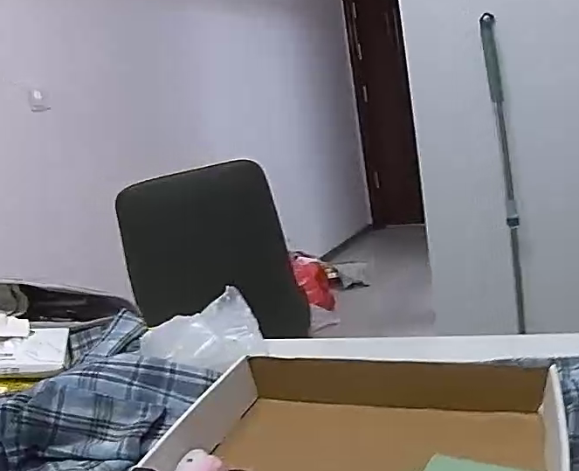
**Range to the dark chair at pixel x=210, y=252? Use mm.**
It's roughly 1165mm from the lens.

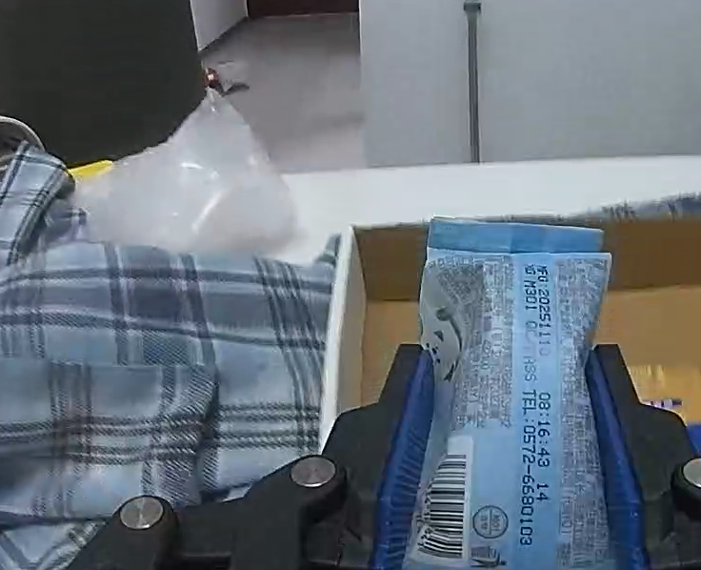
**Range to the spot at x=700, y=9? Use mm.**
It's roughly 1048mm from the lens.

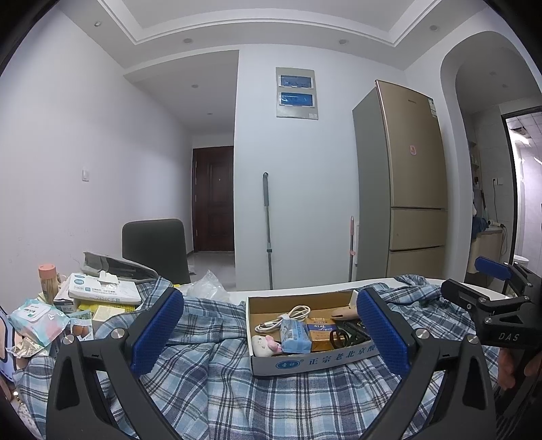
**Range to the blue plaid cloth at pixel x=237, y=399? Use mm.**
It's roughly 179mm from the lens.

